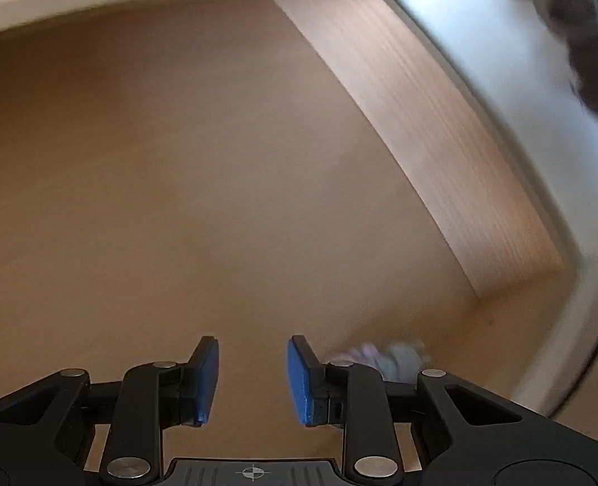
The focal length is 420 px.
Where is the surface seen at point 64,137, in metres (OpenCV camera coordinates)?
(-0.167, -0.077, 0.264)

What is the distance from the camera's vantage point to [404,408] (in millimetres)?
94

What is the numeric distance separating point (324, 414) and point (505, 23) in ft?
1.130

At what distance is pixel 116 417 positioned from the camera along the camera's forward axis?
0.072 metres

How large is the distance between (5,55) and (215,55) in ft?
0.623

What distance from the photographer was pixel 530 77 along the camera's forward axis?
29.7cm

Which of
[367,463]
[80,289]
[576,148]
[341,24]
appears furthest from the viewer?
[341,24]

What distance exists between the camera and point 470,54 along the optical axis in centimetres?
33.4

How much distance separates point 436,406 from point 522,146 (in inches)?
12.80

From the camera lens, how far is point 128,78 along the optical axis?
30.6 centimetres

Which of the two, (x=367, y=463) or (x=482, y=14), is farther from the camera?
(x=482, y=14)

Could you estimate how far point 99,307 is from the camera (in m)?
0.239

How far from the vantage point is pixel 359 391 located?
8.9 cm

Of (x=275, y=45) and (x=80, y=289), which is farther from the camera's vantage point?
(x=275, y=45)

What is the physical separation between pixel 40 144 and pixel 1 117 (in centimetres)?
4.2

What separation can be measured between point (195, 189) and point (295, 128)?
11.7 cm

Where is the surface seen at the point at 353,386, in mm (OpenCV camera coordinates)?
(13, 32, 91)

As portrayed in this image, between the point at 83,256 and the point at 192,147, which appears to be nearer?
the point at 83,256

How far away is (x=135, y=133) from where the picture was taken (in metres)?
0.293

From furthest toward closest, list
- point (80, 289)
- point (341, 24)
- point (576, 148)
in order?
1. point (341, 24)
2. point (576, 148)
3. point (80, 289)

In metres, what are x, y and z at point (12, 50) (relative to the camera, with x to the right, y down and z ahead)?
(-0.233, -0.161, 0.263)

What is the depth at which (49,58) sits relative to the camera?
10.91 inches

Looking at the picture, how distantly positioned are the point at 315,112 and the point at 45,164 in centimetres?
24.4
